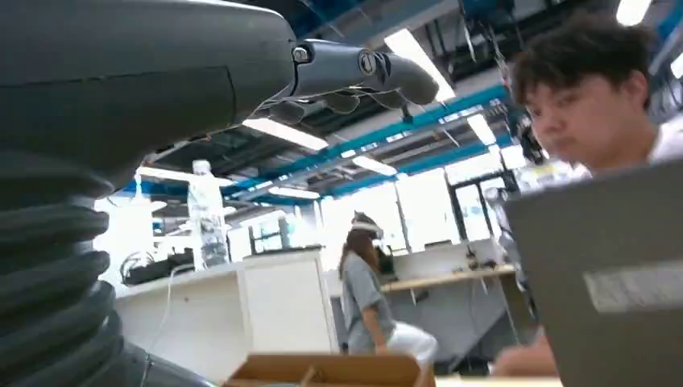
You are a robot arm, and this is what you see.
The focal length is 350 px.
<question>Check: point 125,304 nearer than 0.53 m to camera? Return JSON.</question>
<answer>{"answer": false}</answer>
